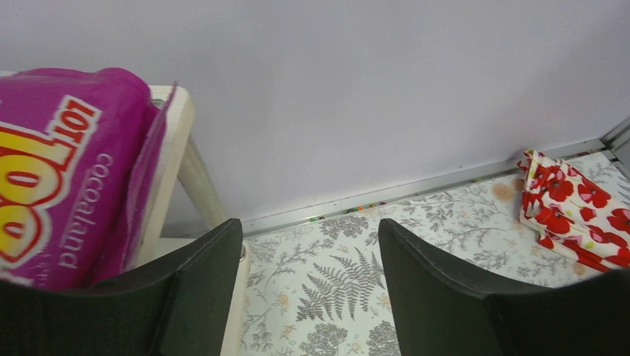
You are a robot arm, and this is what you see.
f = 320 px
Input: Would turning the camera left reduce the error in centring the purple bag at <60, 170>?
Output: yes
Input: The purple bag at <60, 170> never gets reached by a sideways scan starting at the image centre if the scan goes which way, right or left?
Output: right
